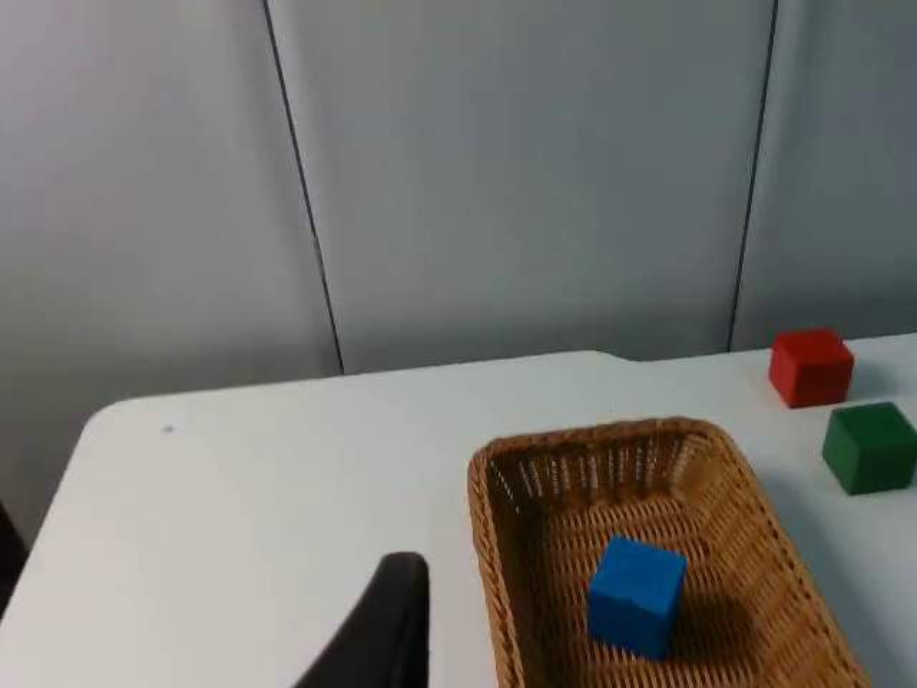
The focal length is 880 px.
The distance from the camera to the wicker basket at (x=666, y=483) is 27 inches.
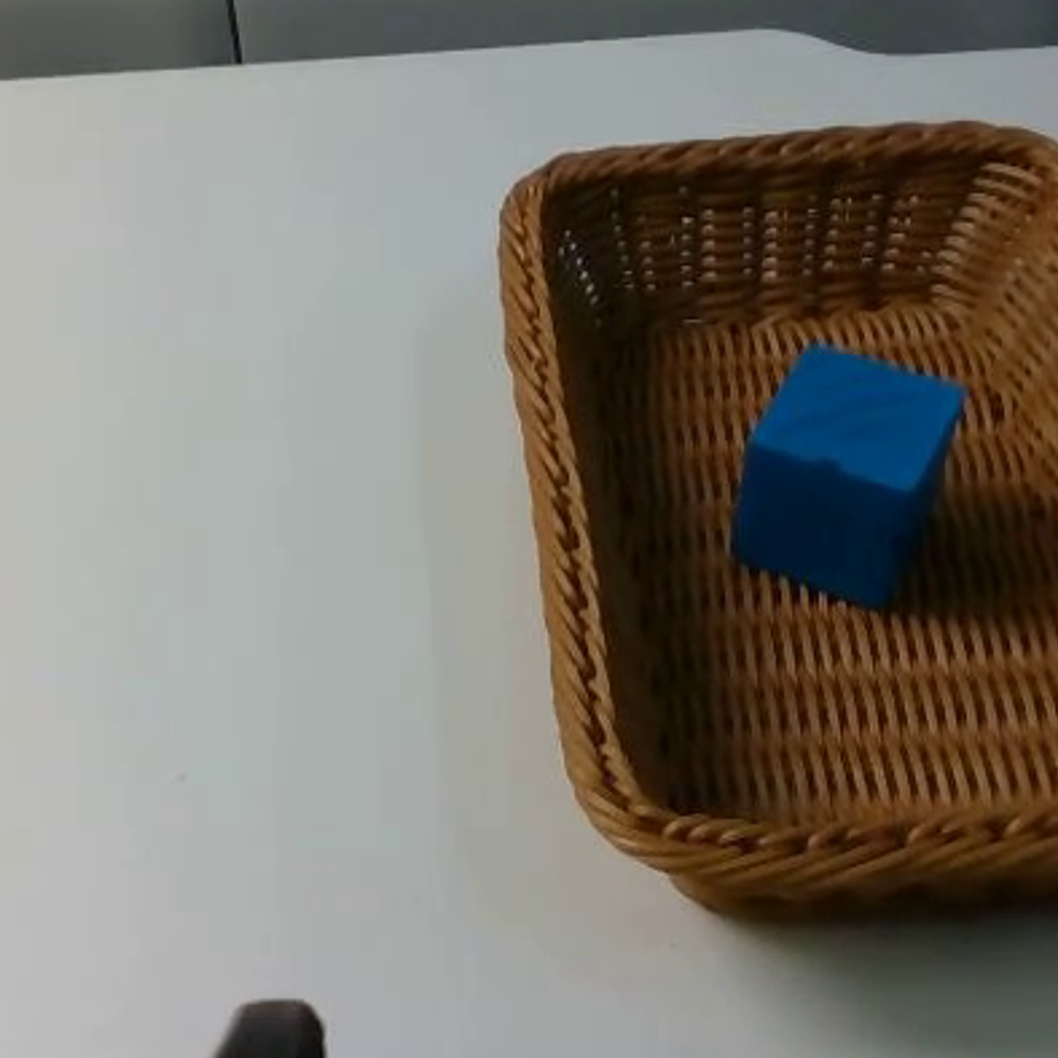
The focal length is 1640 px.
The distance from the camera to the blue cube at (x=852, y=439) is 19 inches.
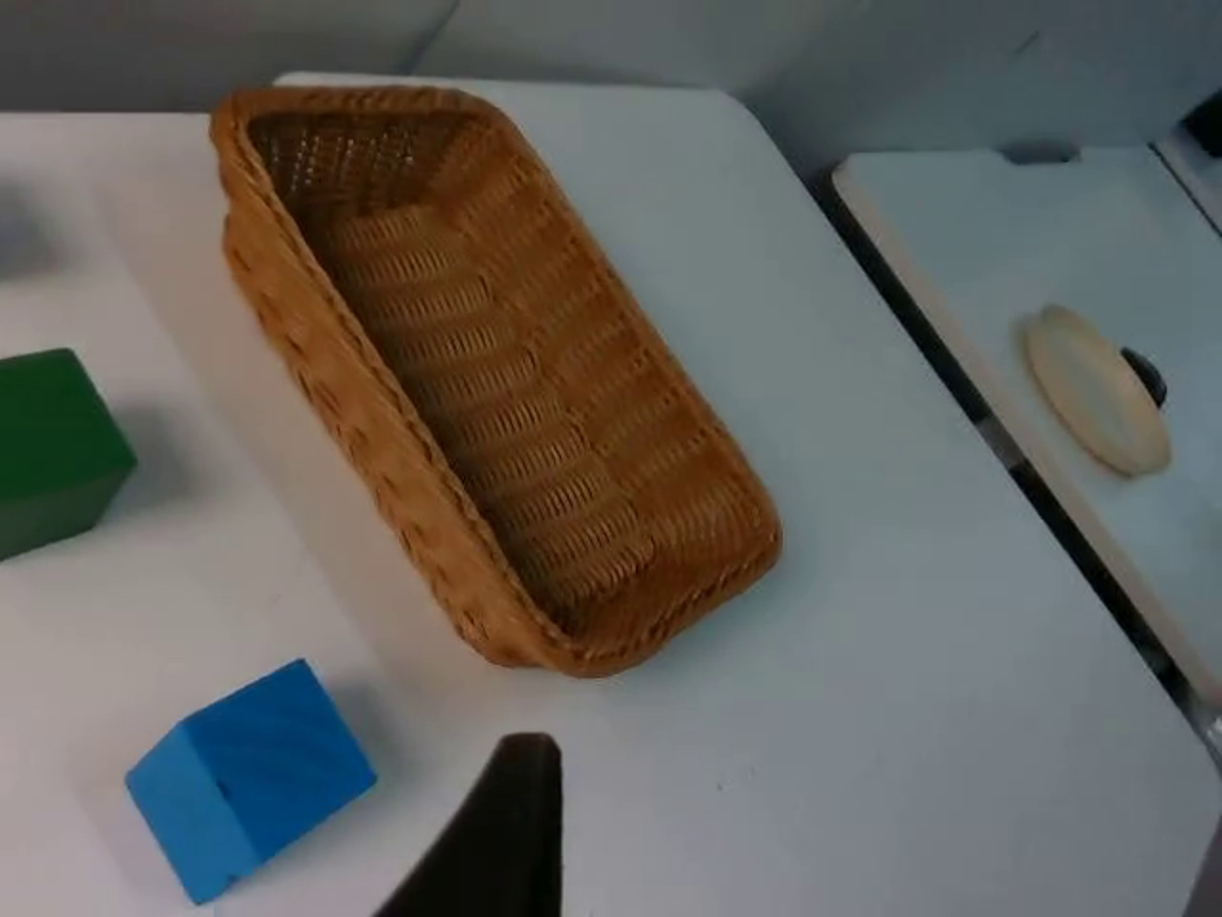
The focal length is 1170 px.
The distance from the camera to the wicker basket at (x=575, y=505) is 23 inches.
